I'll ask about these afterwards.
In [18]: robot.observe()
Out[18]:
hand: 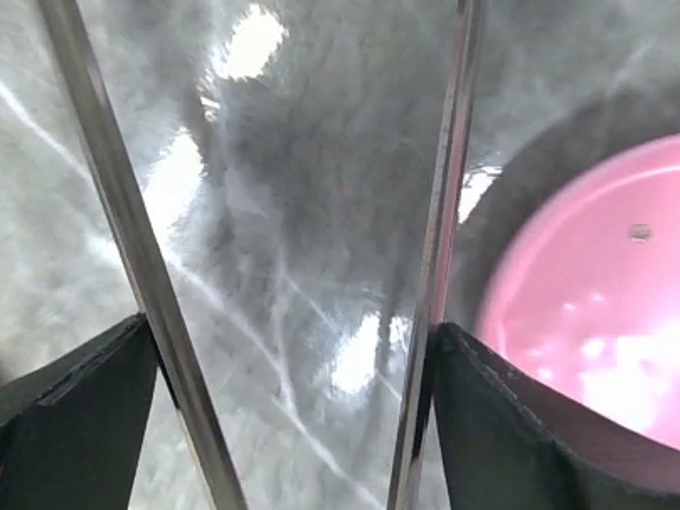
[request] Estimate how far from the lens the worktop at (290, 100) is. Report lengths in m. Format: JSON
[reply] {"value_m": 0.168}
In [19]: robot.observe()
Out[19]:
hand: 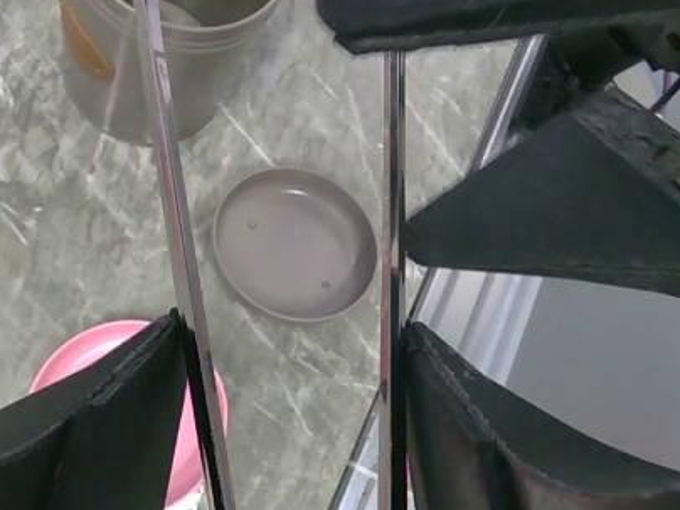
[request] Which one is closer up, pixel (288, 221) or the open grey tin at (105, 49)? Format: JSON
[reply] {"value": "open grey tin at (105, 49)"}
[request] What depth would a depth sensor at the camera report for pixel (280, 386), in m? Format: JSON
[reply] {"value_m": 0.439}
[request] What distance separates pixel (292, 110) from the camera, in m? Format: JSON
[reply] {"value_m": 0.478}
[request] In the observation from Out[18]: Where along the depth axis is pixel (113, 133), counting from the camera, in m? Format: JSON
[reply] {"value_m": 0.171}
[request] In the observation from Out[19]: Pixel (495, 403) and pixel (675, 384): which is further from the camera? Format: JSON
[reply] {"value": "pixel (675, 384)"}
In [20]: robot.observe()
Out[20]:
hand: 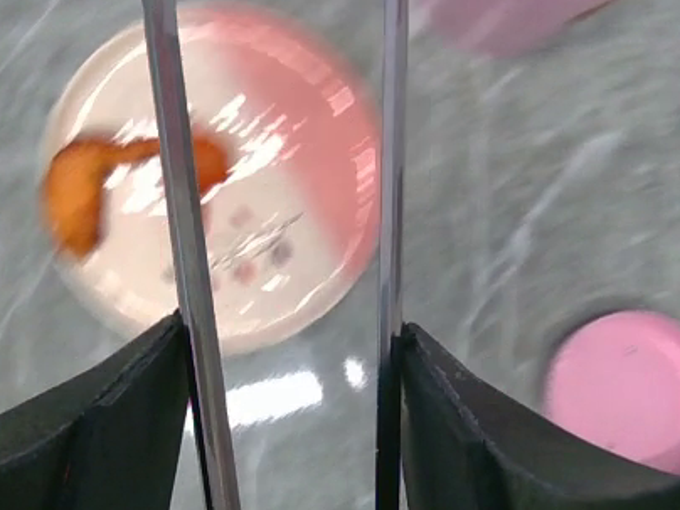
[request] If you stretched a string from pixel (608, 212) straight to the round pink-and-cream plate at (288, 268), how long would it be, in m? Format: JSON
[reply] {"value_m": 0.211}
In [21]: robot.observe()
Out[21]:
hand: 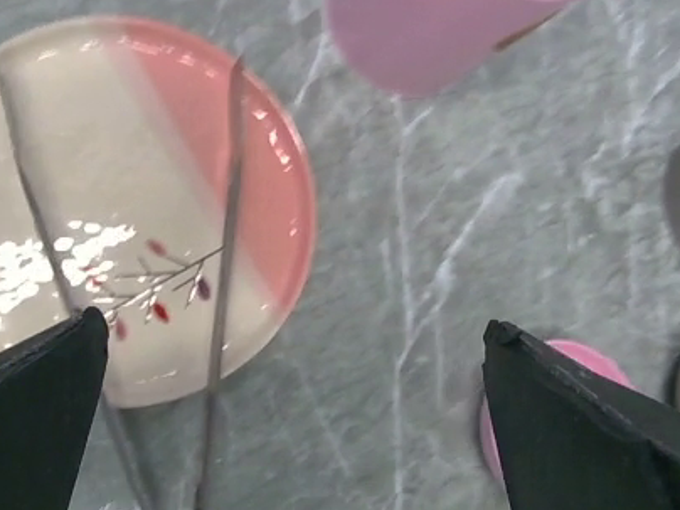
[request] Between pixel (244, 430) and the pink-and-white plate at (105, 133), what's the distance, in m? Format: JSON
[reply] {"value_m": 0.181}
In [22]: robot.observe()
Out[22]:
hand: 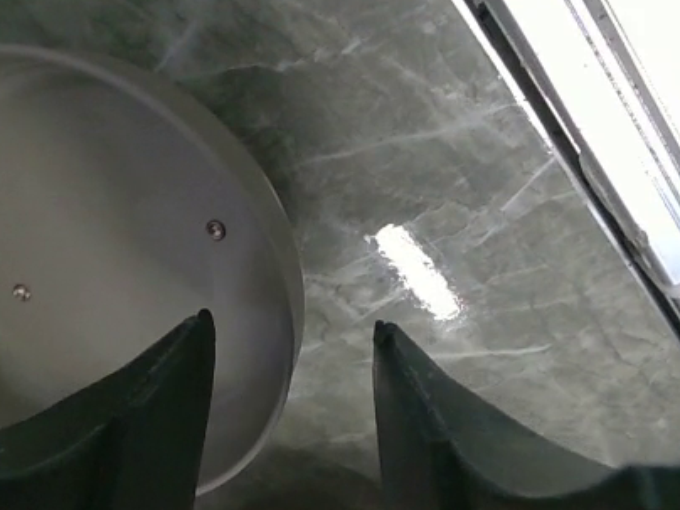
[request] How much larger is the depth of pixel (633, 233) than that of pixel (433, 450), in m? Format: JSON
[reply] {"value_m": 0.097}
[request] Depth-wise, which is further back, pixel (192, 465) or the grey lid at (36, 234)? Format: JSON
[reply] {"value": "grey lid at (36, 234)"}
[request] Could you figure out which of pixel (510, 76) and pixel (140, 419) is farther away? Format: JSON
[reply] {"value": "pixel (510, 76)"}
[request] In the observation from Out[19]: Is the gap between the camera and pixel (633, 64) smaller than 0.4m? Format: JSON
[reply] {"value": false}
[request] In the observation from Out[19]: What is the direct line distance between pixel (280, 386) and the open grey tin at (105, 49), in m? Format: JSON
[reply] {"value_m": 0.235}
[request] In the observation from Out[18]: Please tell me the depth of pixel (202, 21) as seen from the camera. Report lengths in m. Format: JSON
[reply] {"value_m": 0.162}
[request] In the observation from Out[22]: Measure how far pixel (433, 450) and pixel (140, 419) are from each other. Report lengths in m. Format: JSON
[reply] {"value_m": 0.039}
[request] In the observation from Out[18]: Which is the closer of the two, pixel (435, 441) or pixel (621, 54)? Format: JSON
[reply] {"value": "pixel (621, 54)"}
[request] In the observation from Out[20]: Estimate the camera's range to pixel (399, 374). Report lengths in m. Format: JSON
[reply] {"value_m": 0.137}
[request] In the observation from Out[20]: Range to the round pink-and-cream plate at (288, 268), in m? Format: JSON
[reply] {"value_m": 0.414}
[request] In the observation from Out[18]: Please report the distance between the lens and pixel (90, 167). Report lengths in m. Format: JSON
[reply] {"value_m": 0.174}
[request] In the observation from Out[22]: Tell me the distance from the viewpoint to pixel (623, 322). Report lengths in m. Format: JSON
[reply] {"value_m": 0.188}
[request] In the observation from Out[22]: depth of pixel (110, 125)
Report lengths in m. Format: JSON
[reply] {"value_m": 0.159}
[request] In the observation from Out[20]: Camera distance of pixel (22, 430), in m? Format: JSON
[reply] {"value_m": 0.082}
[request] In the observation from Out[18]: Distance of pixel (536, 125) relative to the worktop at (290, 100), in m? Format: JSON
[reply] {"value_m": 0.063}
